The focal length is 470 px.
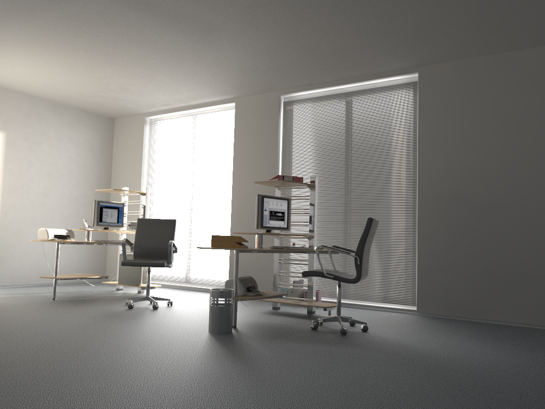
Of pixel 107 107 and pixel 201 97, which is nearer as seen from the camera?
pixel 201 97

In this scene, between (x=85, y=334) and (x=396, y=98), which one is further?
(x=396, y=98)

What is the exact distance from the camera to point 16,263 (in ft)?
23.6

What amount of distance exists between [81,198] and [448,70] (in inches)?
242

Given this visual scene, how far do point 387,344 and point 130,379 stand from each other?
2.10m

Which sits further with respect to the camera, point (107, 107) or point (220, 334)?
point (107, 107)

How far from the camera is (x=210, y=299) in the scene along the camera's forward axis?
4125mm

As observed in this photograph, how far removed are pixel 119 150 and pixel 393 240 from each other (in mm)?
5326

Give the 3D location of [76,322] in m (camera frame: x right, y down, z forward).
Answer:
(-1.82, 1.10, 4.39)

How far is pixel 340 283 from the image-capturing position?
14.7 ft

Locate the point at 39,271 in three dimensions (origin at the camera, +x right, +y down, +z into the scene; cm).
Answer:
(-371, 106, 750)

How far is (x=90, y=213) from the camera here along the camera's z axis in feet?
27.3

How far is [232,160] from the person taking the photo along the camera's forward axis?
24.5 ft

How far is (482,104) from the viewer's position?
536cm

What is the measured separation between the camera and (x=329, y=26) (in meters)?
4.79

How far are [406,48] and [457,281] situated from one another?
8.77 feet

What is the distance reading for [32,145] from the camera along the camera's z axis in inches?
293

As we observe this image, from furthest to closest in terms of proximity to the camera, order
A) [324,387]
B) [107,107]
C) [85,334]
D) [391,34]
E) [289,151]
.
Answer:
[107,107] > [289,151] > [391,34] > [85,334] > [324,387]

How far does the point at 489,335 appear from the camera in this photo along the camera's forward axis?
436 cm

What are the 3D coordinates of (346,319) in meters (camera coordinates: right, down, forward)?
(0.69, 1.08, 4.45)

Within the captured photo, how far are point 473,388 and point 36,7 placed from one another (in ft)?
16.1

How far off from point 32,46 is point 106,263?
13.9ft

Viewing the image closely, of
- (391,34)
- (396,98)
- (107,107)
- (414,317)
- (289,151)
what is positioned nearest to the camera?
(391,34)
